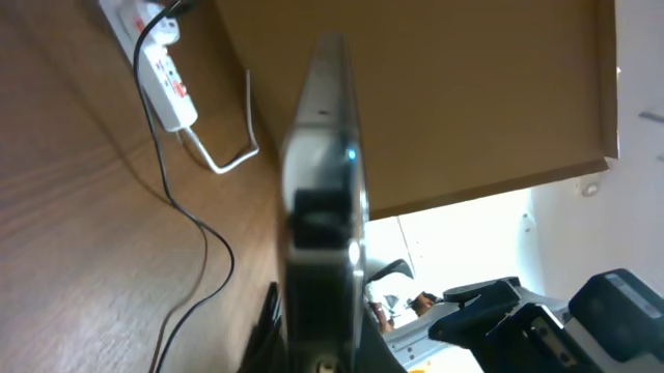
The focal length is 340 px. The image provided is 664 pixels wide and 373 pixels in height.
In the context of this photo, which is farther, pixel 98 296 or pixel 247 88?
pixel 247 88

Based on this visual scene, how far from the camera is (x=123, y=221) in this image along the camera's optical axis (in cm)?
33.6

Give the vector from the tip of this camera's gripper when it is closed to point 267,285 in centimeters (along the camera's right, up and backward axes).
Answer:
(-11.8, -14.5, -51.7)

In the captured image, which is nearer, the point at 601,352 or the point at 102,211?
the point at 601,352

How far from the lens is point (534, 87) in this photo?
2.424 ft

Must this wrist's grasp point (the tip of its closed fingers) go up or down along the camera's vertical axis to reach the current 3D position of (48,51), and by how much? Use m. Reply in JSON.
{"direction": "up", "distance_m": 0.159}

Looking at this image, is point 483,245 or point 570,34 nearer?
point 570,34

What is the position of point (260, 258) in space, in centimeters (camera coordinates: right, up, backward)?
(-13.2, -13.1, -61.8)

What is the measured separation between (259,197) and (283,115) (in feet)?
0.824

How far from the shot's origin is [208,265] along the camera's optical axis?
45.3 cm

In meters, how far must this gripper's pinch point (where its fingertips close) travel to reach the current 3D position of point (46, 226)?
0.279

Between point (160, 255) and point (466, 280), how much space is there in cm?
289.6

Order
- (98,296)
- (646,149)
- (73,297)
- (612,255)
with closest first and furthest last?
(73,297)
(98,296)
(646,149)
(612,255)

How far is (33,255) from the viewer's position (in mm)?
247

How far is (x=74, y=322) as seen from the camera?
0.262 meters

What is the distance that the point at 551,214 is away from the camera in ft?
8.308

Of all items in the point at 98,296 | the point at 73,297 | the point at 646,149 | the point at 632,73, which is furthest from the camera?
the point at 646,149

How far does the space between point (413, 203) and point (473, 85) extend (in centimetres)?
32.9

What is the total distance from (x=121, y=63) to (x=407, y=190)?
2.255 feet

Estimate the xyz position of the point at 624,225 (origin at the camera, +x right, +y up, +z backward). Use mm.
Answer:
(2178, -284, -2492)

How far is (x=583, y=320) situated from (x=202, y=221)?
1.414 ft

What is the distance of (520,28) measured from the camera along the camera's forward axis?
689 mm

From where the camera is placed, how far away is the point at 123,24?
0.390 m

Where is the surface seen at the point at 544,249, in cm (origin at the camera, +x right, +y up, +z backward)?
(168.2, -49.3, -266.1)

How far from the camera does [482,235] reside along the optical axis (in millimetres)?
2651

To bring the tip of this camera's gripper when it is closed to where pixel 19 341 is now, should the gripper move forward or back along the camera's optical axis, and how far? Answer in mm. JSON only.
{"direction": "forward", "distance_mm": 130}

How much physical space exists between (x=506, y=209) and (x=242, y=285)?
2483 millimetres
